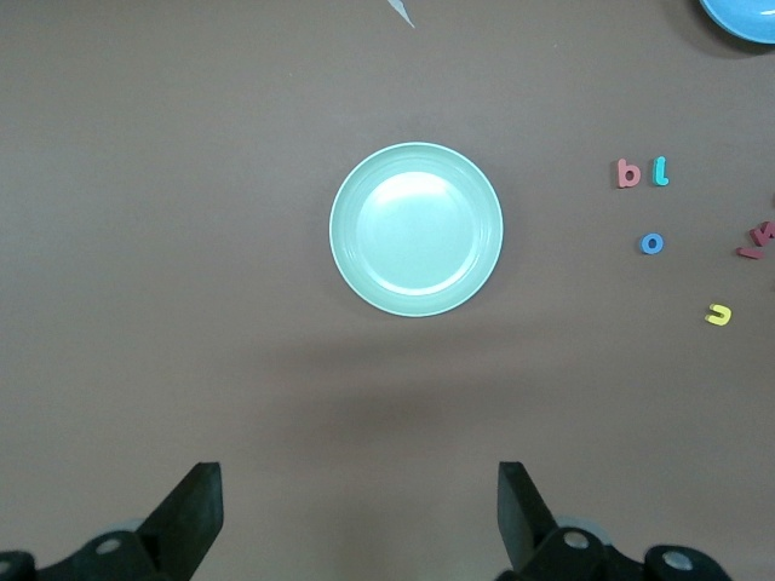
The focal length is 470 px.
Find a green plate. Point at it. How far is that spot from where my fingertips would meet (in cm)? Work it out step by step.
Where the fingertips would meet: pixel (361, 473), depth ≈ 16.4 cm
Green plate: pixel (415, 229), depth ≈ 55.4 cm
Ahead = object depth - fingertip depth = 55.4 - 16.4 = 39.0 cm
Right of the fingertips ≈ 3.9 cm
Down from the fingertips ≈ -14.0 cm
Straight-line distance = sqrt(ahead^2 + right^2 + down^2) = sqrt(39.0^2 + 3.9^2 + (-14.0)^2) = 41.6 cm
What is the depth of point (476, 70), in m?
0.534
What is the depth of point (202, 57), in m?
0.535
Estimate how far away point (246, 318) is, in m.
0.578
